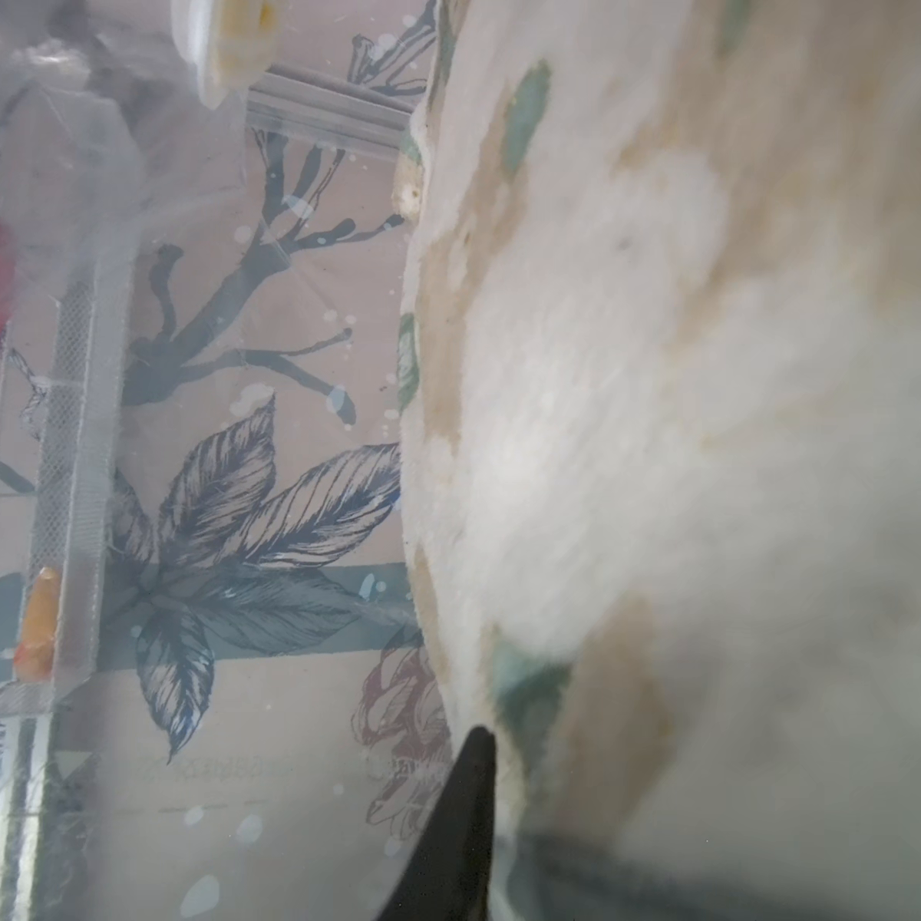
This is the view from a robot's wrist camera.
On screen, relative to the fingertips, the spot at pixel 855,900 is lower.
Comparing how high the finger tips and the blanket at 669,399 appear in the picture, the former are lower.
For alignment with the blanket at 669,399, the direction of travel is right.
